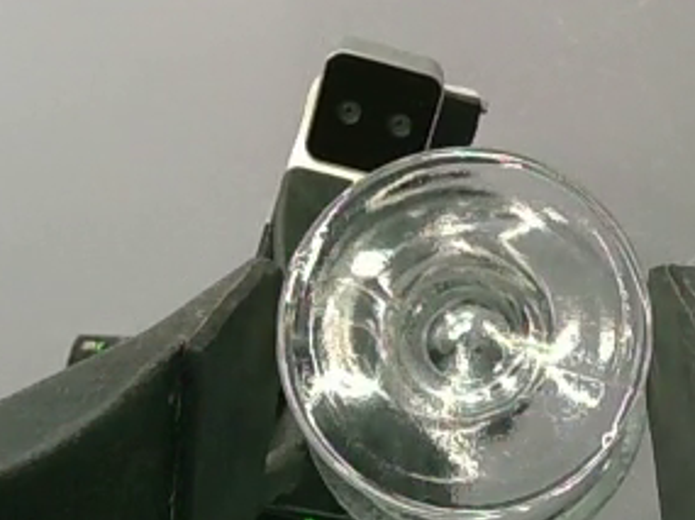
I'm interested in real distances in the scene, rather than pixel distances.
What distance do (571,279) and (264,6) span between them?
0.553 metres

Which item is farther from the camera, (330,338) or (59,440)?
(330,338)

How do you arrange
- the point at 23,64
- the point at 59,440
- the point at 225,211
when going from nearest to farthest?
the point at 59,440
the point at 23,64
the point at 225,211

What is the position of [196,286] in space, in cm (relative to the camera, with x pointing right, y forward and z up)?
(-10.2, 70.3, -1.7)

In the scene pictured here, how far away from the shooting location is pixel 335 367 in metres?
0.141

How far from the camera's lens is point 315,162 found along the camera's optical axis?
32.8cm

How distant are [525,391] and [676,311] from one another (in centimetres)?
2.8

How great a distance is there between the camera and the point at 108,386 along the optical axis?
0.098 meters

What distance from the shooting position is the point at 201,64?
0.662 m

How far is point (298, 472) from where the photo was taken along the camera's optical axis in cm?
25.3

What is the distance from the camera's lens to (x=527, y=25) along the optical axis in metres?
0.687

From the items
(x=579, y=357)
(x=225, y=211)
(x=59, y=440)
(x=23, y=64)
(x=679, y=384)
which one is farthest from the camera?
(x=225, y=211)

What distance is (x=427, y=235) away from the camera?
0.472ft

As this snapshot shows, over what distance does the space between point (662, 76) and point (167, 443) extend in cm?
69.0

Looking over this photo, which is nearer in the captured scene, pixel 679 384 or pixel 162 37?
pixel 679 384

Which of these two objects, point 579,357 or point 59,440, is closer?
point 59,440

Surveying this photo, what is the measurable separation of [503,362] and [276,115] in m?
0.555

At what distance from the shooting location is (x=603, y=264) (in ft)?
0.458

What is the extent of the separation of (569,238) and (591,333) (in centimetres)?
1.4

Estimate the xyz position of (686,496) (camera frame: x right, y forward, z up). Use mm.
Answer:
(41, 114, -29)

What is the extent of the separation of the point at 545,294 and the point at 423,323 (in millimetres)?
18

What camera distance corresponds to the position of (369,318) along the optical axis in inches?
5.62

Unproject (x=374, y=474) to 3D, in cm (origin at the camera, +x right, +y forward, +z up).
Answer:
(0.4, 13.5, -2.9)
